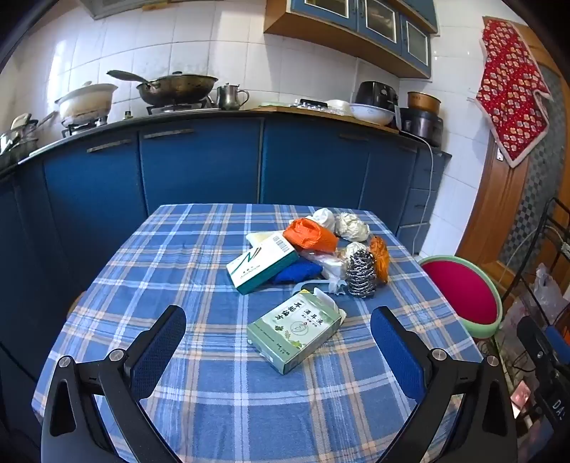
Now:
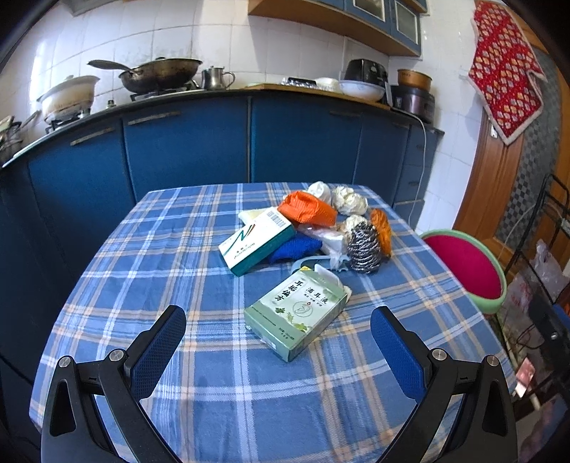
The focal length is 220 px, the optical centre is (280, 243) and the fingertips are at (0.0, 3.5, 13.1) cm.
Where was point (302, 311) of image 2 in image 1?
[299, 330]
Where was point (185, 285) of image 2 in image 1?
[193, 299]
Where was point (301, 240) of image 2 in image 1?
[303, 265]
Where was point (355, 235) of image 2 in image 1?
[353, 262]
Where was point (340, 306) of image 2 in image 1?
[334, 327]
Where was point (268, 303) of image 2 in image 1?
[268, 321]
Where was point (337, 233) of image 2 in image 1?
[337, 259]
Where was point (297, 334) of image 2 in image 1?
[293, 350]
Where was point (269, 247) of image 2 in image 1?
[273, 270]
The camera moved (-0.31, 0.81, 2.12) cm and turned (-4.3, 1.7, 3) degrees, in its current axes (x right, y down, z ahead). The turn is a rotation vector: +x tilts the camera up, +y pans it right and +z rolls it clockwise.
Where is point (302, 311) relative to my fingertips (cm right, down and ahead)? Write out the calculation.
In image 1: (299, 330)
Lens distortion: small
Corrected for the turn = (299, 330) rotated by (4.3, -1.7, -3) degrees = (296, 310)
Shift in x = 296 − 302 = -6 px, too small to triangulate
Depth by eye ≈ 17.4 cm
Right of the camera ≈ 1.8 cm
Down from the camera ≈ 5.6 cm
From the fingertips = (right, down, depth) − fingertips = (1.8, 5.6, 17.4) − (0.0, 3.5, 13.1) = (1.8, 2.1, 4.3) cm
Is that point where the fingertips would close? no
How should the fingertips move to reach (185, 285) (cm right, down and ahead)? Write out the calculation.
In image 1: (193, 299)
Lens distortion: small
Corrected for the turn = (193, 299) rotated by (4.3, -1.7, -3) degrees = (190, 287)
Shift in x = 190 − 185 = 5 px, too small to triangulate
Depth by eye ≈ 22.6 cm
Right of the camera ≈ -10.6 cm
Down from the camera ≈ 4.7 cm
From the fingertips = (right, down, depth) − fingertips = (-10.6, 4.7, 22.6) − (0.0, 3.5, 13.1) = (-10.6, 1.2, 9.5) cm
Is that point where the fingertips would close? no
